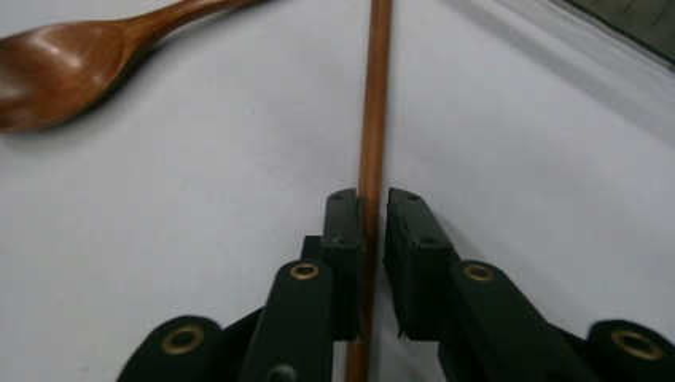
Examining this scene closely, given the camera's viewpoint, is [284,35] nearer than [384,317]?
No

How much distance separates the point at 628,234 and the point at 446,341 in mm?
84

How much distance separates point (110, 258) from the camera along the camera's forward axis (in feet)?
0.361

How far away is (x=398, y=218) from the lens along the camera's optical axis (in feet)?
0.269

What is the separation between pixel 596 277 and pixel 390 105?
86mm

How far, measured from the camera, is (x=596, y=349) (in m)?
0.054

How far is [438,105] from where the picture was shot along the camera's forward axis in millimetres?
127

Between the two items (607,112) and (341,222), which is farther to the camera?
(607,112)

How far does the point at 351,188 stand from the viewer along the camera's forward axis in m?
0.104

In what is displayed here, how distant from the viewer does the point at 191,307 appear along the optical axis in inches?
4.11

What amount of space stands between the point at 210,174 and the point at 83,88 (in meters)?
0.055

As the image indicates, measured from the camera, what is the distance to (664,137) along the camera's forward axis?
4.71 inches

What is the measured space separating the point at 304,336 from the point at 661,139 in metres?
0.141

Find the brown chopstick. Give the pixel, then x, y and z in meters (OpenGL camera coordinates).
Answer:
[374,102], at (0.014, 0.032, -0.125)

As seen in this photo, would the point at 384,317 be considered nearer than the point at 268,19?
Yes

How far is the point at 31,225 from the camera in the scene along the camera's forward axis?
0.376ft

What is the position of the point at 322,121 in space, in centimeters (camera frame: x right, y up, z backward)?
(-0.5, 2.5, -12.5)

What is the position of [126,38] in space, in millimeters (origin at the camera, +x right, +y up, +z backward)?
(-77, 56, -125)
